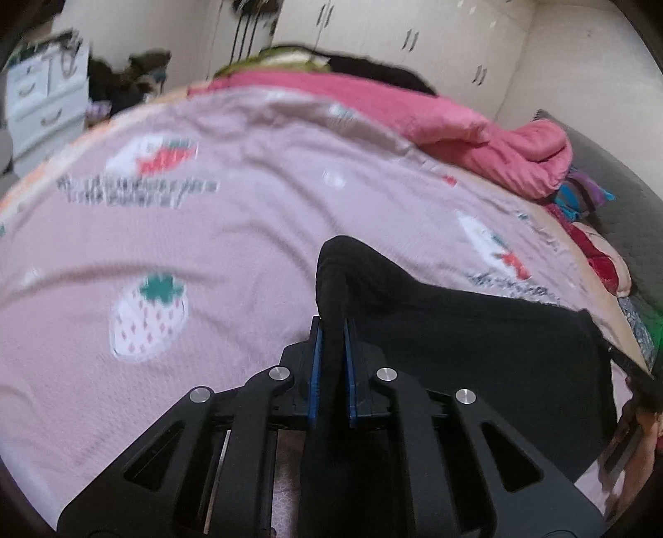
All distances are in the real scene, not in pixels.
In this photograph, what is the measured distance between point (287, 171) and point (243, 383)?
0.26m

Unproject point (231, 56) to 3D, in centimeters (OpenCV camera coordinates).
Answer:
(-112.3, -231.7, 198.9)

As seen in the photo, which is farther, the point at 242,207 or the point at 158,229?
the point at 242,207

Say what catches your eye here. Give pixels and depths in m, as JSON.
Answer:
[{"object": "rolled pink blanket", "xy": [476, 128], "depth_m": 0.695}, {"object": "pink strawberry-print bedspread", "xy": [206, 248], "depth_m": 0.204}, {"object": "black garment", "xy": [476, 343], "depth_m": 0.150}]

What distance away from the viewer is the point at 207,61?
196.4 centimetres

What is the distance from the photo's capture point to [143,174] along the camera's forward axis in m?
0.25

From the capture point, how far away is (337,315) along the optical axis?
0.12 m

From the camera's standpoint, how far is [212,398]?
0.06m

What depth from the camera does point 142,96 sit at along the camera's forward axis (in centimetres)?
98.0

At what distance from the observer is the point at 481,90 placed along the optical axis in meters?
1.84

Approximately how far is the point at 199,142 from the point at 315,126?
0.718 feet

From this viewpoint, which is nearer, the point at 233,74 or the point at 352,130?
the point at 352,130

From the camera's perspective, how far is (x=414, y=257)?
0.28m

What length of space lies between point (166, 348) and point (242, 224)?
0.451 ft

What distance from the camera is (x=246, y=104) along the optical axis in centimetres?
39.5

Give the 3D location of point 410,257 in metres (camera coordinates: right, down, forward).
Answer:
(0.090, -0.007, 0.284)

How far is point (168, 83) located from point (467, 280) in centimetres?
284.2

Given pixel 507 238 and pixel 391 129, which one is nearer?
pixel 507 238
